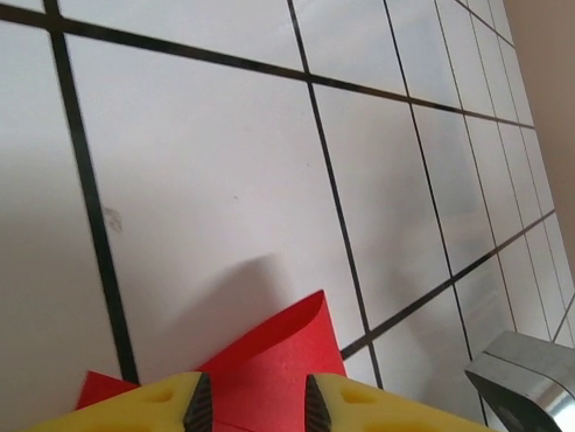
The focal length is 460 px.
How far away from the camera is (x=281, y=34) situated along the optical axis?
0.168m

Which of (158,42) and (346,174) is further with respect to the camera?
(346,174)

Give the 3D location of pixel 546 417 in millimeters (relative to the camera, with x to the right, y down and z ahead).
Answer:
(78, 61, 143)

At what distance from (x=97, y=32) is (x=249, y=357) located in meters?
0.085

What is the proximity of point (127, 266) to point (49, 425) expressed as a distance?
0.038 metres

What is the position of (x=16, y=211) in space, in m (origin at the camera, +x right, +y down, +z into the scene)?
(-0.051, -0.001, 0.082)

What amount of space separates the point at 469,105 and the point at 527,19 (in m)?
0.364

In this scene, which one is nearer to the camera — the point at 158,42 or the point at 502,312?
the point at 158,42

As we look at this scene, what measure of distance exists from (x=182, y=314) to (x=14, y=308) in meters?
0.038

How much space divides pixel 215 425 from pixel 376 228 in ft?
0.373

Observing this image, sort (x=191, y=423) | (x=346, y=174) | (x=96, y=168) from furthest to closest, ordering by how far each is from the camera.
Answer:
(x=346, y=174) > (x=96, y=168) > (x=191, y=423)

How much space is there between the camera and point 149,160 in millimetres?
109

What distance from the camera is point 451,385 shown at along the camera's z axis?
225 millimetres

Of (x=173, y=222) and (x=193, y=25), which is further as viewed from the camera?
(x=193, y=25)

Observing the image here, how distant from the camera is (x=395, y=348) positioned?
188 mm

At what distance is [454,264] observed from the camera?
0.854ft

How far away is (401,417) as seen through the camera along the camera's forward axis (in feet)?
0.236

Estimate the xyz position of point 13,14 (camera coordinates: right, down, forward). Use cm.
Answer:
(-5.5, -4.1, 8.9)

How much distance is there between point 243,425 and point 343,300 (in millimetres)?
66

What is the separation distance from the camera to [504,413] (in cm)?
17.3

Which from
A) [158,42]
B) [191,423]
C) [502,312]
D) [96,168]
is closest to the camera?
[191,423]

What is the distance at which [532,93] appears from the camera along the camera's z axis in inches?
24.57

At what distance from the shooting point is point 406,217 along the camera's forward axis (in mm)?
222
